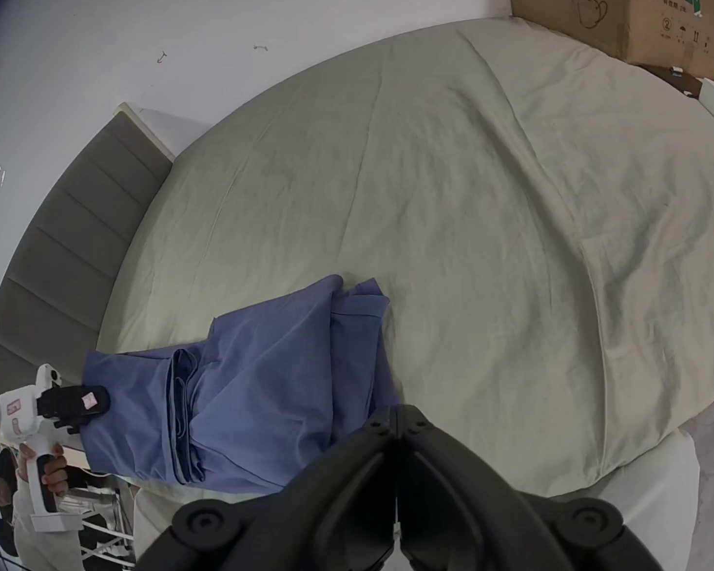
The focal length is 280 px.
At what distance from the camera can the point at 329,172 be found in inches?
14.20

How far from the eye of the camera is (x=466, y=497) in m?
0.049

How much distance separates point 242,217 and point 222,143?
0.466m

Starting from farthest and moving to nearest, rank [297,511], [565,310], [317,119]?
[317,119]
[565,310]
[297,511]

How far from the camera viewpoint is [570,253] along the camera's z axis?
0.181m

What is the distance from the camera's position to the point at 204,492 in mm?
211

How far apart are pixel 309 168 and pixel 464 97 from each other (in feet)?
0.860

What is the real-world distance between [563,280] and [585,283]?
19mm

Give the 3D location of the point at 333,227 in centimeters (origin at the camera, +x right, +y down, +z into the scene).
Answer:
(-2.7, -6.4, 30.3)

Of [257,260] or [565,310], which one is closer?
[565,310]

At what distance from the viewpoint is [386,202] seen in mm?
289

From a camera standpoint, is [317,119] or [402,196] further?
[317,119]

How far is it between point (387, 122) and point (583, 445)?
1.469ft

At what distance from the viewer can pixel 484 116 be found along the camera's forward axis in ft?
0.990

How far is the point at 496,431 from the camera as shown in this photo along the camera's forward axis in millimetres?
153

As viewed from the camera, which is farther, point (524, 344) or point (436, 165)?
point (436, 165)

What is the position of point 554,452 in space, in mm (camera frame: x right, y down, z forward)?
(127, 111, 128)

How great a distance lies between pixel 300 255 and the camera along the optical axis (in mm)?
304

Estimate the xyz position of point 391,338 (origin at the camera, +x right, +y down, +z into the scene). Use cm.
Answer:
(2.7, 4.2, 21.6)

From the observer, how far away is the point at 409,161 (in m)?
0.307

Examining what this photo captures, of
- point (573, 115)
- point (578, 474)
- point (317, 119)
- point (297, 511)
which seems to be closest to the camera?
point (297, 511)

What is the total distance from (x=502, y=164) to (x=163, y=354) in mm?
495

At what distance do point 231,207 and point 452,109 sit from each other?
38.0cm
